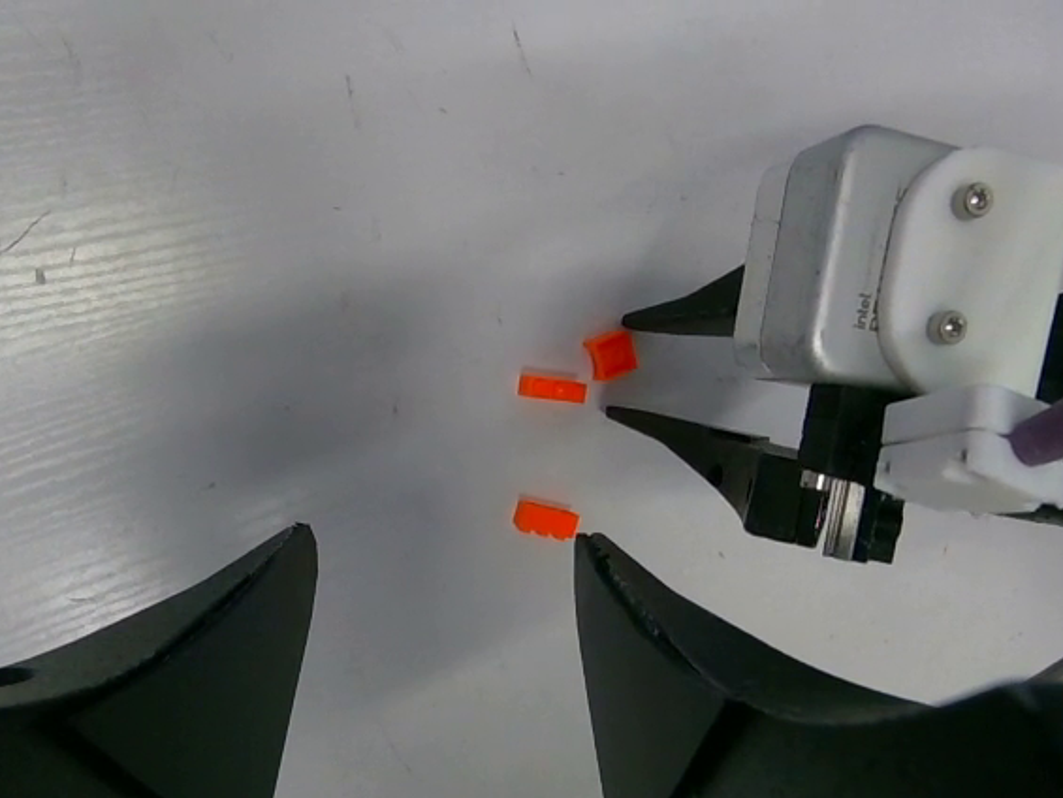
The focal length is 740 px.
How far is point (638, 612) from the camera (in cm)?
10.0
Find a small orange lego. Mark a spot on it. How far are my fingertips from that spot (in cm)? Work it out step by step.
Where the fingertips would meet: pixel (442, 544), depth ≈ 14.9 cm
Small orange lego: pixel (542, 518), depth ≈ 28.3 cm
Forward = object depth − fingertip depth = 28.3 − 14.9 = 13.4 cm
Right of the fingertips ≈ 3.3 cm
Down from the fingertips ≈ 0.6 cm
Straight-line distance = √(forward² + right² + down²) = √(13.4² + 3.3² + 0.6²) = 13.8 cm
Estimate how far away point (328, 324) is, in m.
0.247
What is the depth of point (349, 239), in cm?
24.5
